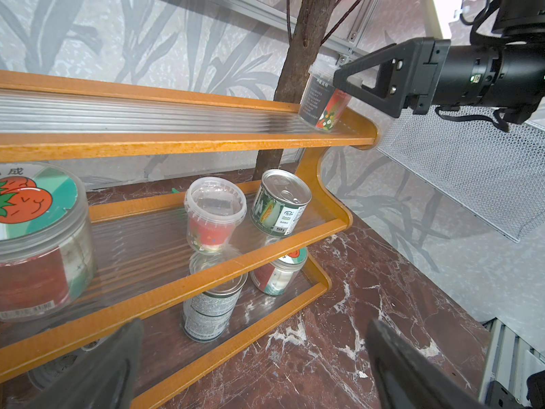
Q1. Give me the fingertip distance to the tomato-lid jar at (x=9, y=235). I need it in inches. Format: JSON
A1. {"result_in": 6.1}

